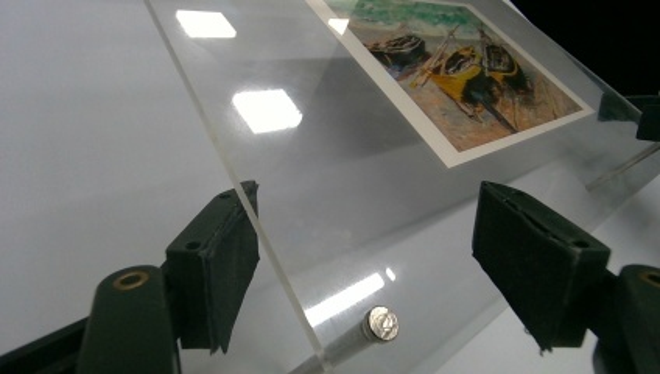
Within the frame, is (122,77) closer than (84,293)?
No

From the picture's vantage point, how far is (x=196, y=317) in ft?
0.21

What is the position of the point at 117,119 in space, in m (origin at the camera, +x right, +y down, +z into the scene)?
(-0.095, -0.030, 0.151)

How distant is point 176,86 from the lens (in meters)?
0.17

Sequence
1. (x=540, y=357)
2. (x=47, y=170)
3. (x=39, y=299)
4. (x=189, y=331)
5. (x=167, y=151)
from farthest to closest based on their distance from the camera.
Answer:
(x=540, y=357), (x=167, y=151), (x=47, y=170), (x=39, y=299), (x=189, y=331)

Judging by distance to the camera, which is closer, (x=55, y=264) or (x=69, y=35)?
(x=55, y=264)

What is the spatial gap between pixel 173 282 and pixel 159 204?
0.09 metres

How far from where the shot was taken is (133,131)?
0.15 metres

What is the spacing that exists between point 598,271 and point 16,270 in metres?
0.16

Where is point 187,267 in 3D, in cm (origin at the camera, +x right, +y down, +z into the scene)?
(-2.6, 1.5, 6.2)

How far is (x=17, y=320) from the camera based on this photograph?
10.2 centimetres

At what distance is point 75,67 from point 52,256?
9.3 centimetres

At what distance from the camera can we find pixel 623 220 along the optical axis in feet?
0.96

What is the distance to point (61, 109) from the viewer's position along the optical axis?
14.2 cm

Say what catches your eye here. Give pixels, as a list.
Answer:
- metal standoff [379,323]

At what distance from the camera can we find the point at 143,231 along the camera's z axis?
130 millimetres

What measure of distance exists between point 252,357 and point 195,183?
0.250 feet

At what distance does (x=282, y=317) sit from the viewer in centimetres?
13.7
